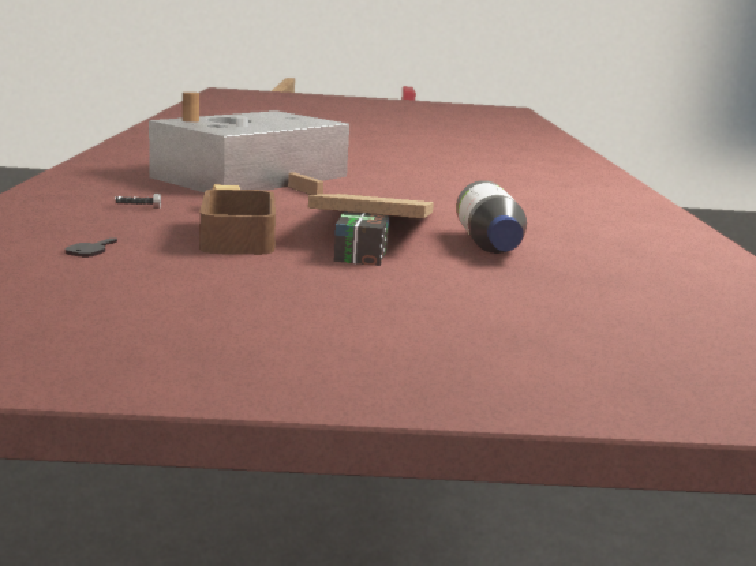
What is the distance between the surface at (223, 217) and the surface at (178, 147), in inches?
11.0
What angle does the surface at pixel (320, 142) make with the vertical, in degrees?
0
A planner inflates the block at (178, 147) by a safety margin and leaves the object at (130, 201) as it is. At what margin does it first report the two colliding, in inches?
3.2
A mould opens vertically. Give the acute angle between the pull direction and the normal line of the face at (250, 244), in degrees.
90
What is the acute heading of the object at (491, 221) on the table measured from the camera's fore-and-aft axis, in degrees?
6
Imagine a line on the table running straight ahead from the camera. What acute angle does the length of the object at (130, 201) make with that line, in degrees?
80
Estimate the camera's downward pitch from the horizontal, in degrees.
18
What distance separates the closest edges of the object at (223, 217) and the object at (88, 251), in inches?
2.8
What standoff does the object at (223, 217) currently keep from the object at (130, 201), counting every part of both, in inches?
2.8
